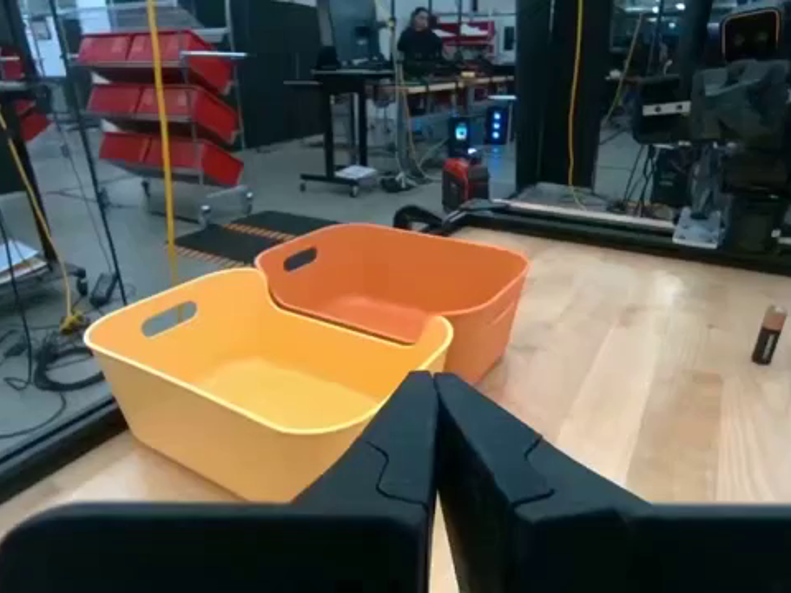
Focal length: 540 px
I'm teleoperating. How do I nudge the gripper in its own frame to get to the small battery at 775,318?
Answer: 29.7cm to the right, 10.2cm down, 30.1cm forward
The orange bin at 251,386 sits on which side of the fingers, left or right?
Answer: left
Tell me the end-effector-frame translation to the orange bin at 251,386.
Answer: 11.8cm to the left, 14.0cm down, 25.8cm forward
